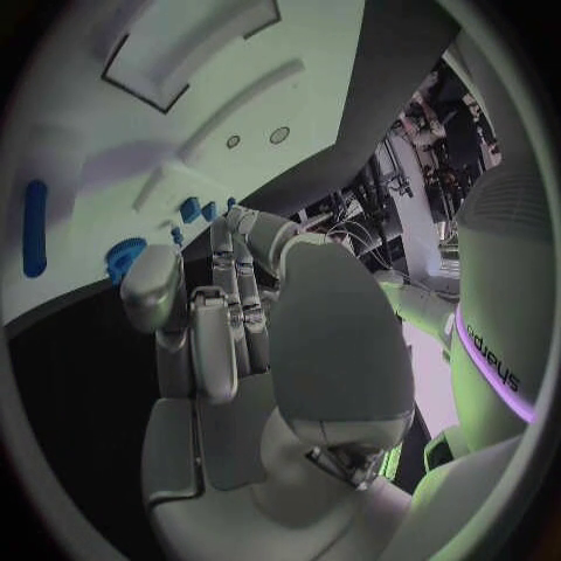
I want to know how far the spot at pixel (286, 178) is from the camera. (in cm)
Looks like 27.1cm.
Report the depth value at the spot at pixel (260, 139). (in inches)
5.2in, roughly.
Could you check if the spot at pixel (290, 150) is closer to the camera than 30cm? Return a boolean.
true
